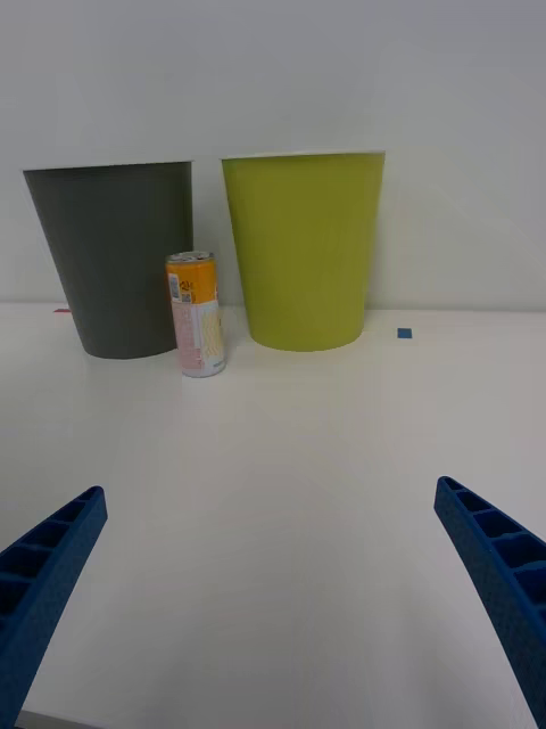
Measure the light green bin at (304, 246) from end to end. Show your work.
Physical span ≈ 22.6 cm
Opposite edges: (303, 154), (311, 350)
Apparent span = √((311 - 303)² + (350 - 154)²) = 196 px
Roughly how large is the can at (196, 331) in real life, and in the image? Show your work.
Physical span ≈ 13.8 cm
Opposite edges: (189, 252), (201, 376)
Apparent span = √((201 - 189)² + (376 - 252)²) = 125 px
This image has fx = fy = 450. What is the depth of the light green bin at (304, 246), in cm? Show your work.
Depth = focal length × physical span / apparent span = 450 × 22.6 / 196 = 51.9 cm
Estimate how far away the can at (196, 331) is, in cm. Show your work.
Depth = focal length × physical span / apparent span = 450 × 13.8 / 125 = 49.7 cm
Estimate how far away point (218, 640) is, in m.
0.232
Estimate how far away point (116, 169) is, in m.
0.459
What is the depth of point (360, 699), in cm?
20.4
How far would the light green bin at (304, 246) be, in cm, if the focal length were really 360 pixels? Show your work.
Depth = focal length × physical span / apparent span = 360 × 22.6 / 196 = 41.5 cm
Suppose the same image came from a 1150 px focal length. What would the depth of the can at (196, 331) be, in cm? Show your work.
Depth = focal length × physical span / apparent span = 1150 × 13.8 / 125 = 127.0 cm
